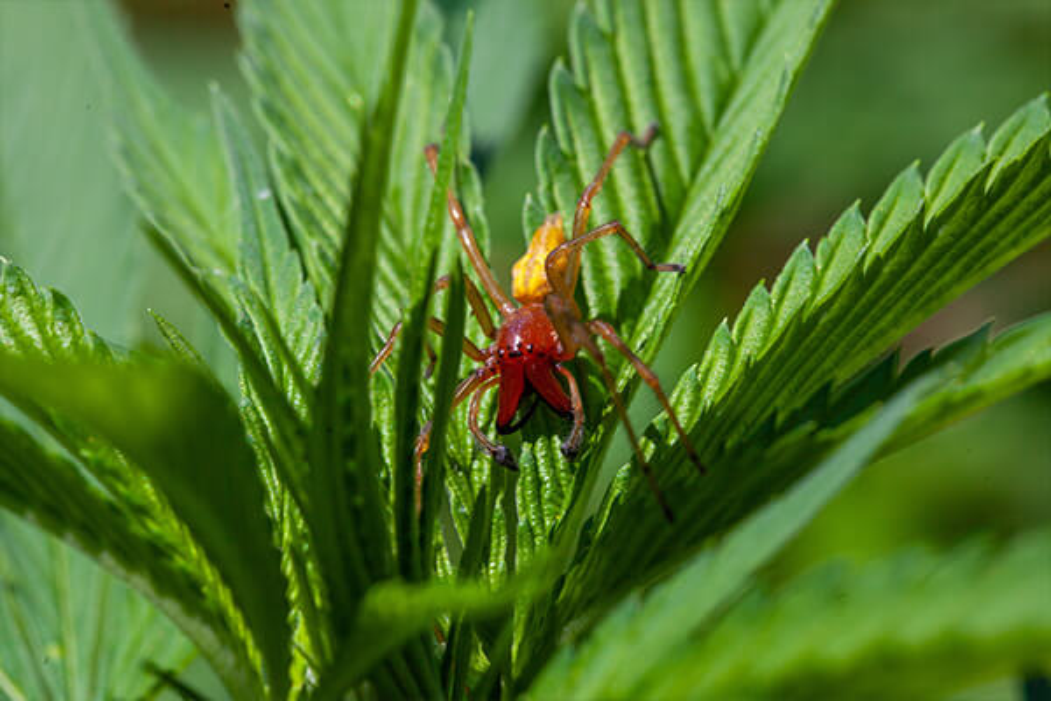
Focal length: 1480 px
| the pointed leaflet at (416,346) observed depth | 0.093 m. |
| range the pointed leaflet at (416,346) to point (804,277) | 0.034 m. |
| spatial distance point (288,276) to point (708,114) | 0.042 m. |
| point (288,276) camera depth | 0.117 m. |
